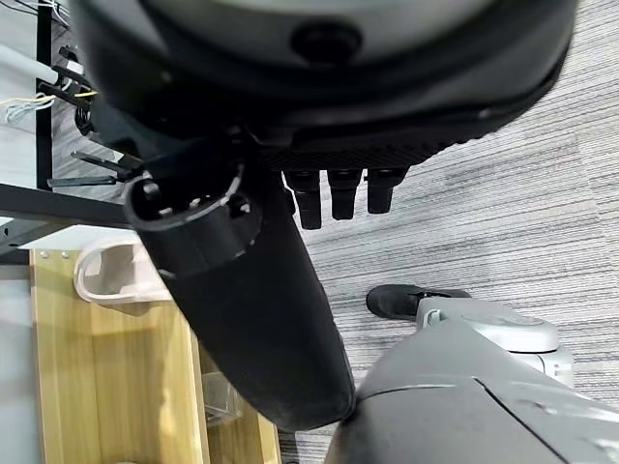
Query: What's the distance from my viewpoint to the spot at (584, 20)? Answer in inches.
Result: 18.6
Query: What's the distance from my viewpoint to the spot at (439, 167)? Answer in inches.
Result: 21.1
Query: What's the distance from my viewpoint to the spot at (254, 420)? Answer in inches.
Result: 20.0
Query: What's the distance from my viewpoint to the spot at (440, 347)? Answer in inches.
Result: 4.8
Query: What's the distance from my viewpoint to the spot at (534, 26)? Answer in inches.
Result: 1.5
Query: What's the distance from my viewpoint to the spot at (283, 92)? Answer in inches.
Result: 1.6
